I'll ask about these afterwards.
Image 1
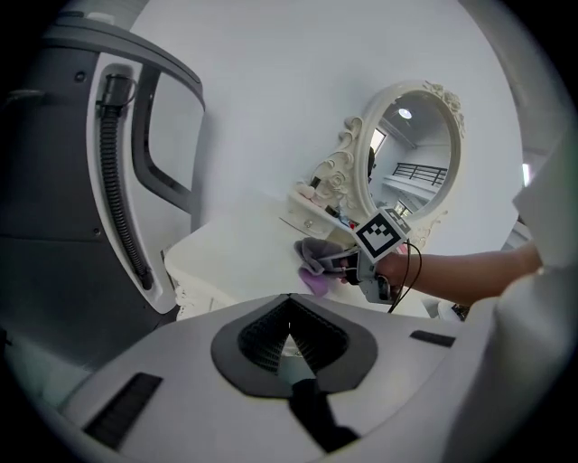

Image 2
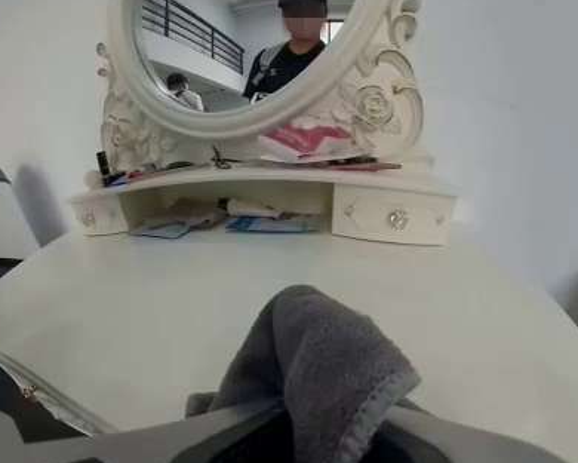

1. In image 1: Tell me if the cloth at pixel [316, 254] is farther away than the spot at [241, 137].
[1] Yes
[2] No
2
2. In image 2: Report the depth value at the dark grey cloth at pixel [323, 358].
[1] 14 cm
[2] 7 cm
2
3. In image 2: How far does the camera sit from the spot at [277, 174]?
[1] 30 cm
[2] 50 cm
1
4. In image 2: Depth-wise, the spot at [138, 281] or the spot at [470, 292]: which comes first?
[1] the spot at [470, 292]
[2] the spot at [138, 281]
1
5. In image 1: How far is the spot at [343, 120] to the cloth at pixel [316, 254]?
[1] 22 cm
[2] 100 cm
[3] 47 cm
3
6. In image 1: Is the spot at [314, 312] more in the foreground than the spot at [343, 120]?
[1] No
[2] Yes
2
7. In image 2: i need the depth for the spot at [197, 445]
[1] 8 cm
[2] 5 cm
2
